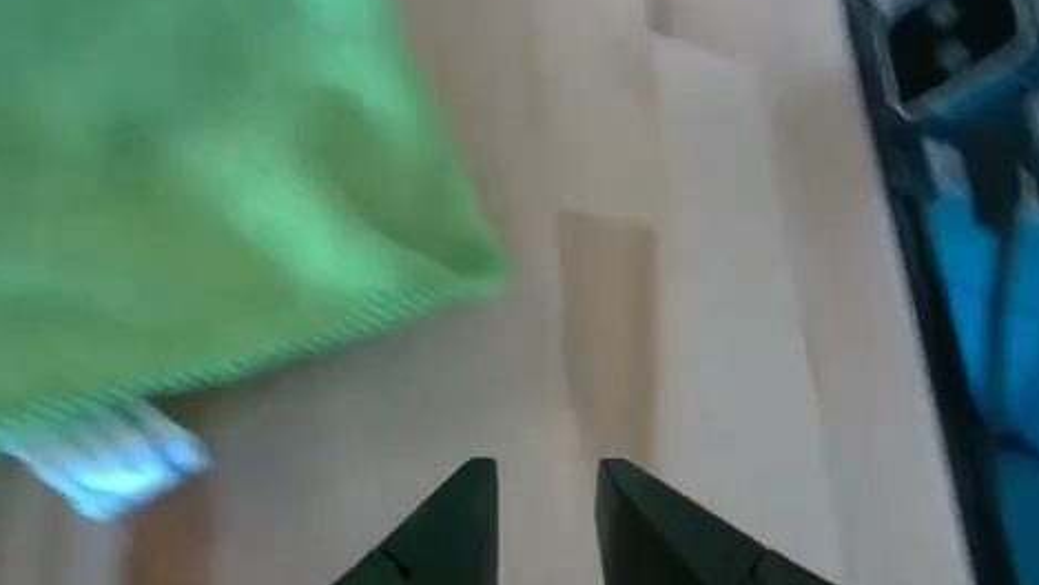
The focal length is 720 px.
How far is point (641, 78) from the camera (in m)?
0.214
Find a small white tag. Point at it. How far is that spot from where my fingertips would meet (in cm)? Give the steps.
Where the fingertips would meet: pixel (559, 495), depth ≈ 11.0 cm
Small white tag: pixel (107, 453), depth ≈ 12.4 cm
Ahead = object depth − fingertip depth = 12.4 − 11.0 = 1.4 cm
Right of the fingertips ≈ -7.7 cm
Down from the fingertips ≈ -0.5 cm
Distance = √(ahead² + right² + down²) = √(1.4² + (-7.7)² + (-0.5)²) = 7.8 cm
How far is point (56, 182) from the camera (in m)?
0.135
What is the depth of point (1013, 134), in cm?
22.5
